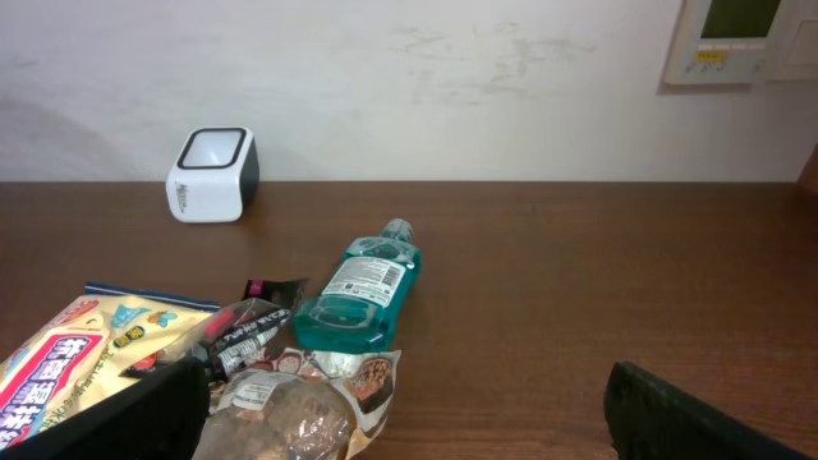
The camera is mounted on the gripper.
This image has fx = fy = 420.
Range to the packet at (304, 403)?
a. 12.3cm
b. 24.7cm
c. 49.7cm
b
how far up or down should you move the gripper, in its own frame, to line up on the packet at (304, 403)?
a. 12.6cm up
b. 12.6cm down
b
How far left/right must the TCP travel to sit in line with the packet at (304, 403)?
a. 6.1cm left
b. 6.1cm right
a
